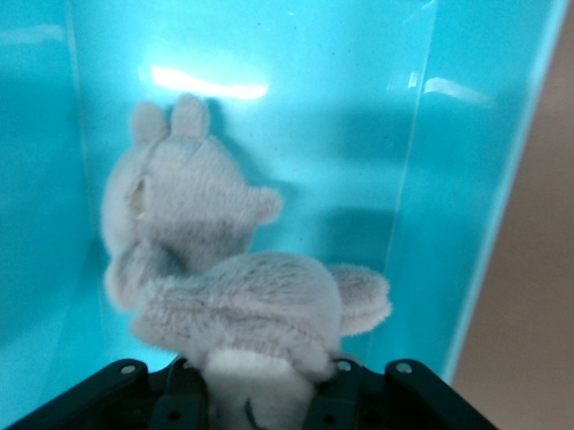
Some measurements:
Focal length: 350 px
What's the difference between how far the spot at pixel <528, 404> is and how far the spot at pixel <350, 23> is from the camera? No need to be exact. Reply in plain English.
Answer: Behind the spot at pixel <350, 23>, at a greater camera distance, sits the spot at pixel <528, 404>, by 9 cm.
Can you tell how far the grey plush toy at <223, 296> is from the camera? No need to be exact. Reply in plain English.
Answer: From the viewpoint of this photo, the grey plush toy at <223, 296> is 11 cm away.
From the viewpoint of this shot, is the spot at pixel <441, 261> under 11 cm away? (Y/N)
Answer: N
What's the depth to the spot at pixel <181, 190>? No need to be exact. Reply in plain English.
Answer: The range from the camera to the spot at pixel <181, 190> is 18 cm.
